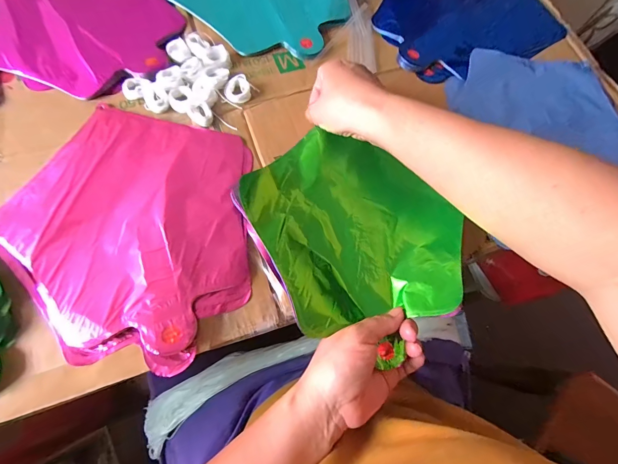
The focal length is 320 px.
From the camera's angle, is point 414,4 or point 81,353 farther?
point 414,4

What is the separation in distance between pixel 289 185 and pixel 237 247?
8.2 centimetres

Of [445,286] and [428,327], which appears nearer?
[445,286]

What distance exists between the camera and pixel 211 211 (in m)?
0.325

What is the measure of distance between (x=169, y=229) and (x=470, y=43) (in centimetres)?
43.5

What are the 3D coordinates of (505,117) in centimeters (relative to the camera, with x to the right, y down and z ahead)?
(23.3, -13.5, 38.5)

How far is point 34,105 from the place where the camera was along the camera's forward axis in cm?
36.3

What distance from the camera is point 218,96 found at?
14.61 inches

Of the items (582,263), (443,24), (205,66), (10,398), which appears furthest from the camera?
(443,24)

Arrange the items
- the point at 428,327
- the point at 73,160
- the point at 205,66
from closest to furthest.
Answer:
the point at 73,160, the point at 205,66, the point at 428,327

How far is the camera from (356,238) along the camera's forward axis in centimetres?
33.5

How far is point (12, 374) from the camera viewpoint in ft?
0.894

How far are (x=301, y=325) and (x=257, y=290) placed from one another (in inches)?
2.41

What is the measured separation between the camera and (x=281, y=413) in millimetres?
255

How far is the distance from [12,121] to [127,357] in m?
0.293

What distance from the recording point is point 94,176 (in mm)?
333

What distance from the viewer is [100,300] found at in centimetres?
28.8

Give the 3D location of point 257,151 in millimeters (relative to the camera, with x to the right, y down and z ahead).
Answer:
(-57, -89, 359)

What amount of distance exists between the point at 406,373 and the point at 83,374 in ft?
0.932

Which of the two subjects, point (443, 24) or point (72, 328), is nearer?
point (72, 328)

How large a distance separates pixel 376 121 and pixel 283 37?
22.9cm

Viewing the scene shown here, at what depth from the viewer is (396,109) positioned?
10.08 inches

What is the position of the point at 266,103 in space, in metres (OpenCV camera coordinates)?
(-0.050, -0.151, 0.381)
